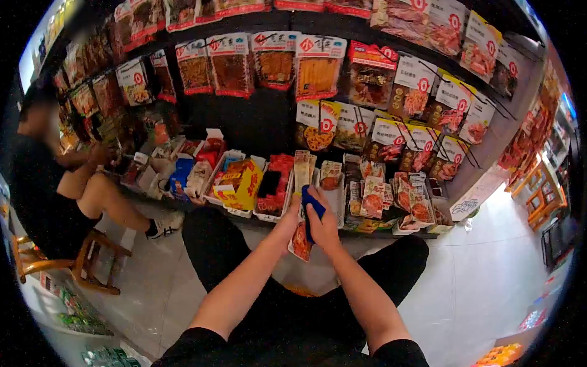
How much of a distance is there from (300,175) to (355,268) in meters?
0.592

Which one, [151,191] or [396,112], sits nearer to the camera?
[396,112]

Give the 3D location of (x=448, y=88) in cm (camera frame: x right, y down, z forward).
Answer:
(58.5, -34.9, 47.5)

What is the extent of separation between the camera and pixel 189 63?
0.572 metres

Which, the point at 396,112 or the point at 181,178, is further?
the point at 181,178

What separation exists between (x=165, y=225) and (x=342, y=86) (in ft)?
3.439

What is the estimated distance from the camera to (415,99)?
57.1 cm

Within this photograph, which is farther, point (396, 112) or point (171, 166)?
point (171, 166)

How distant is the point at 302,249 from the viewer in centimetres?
41.5

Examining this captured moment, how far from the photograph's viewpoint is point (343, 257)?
0.374 m

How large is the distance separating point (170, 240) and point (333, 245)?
0.913 metres

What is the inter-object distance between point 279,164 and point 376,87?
0.526m

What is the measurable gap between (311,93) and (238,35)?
13.07 inches

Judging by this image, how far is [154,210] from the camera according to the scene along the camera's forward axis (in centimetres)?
81.2

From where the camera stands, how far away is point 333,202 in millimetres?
920

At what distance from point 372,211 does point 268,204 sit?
0.409 metres

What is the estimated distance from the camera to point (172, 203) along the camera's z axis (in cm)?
82.4

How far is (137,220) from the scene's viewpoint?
2.594 feet

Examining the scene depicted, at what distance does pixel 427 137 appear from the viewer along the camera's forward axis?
2.304ft

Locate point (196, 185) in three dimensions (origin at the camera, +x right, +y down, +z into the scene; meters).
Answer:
(-0.446, 0.014, 0.800)

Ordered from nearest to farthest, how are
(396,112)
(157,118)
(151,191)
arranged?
(396,112) → (157,118) → (151,191)

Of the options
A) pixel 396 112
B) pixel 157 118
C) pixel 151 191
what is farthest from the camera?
pixel 151 191

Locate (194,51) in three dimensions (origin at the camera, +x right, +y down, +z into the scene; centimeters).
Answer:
(-37.1, -49.0, 52.2)
